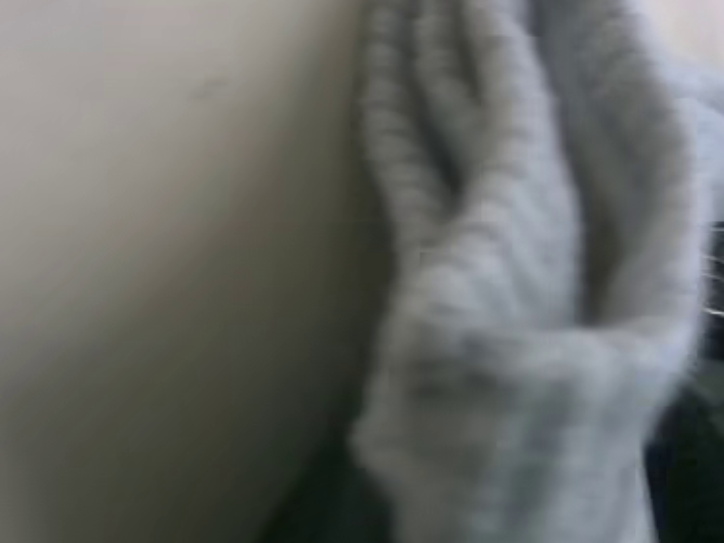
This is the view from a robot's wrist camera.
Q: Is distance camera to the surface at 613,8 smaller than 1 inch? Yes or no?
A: No.
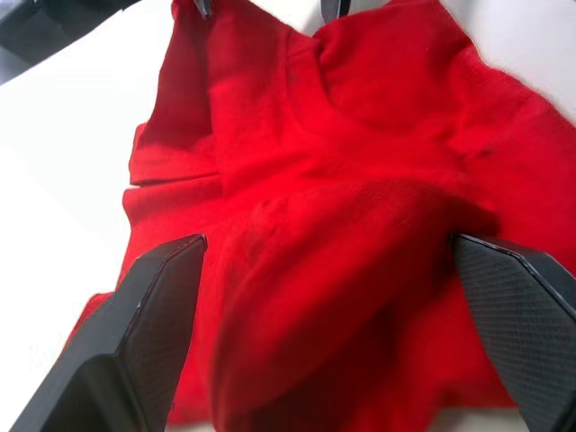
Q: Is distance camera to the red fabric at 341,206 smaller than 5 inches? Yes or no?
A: Yes.
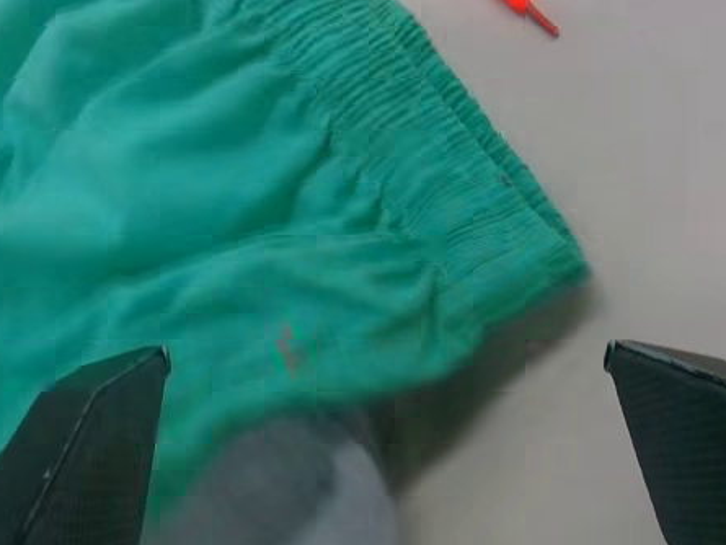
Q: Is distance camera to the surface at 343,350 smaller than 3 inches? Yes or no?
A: No.
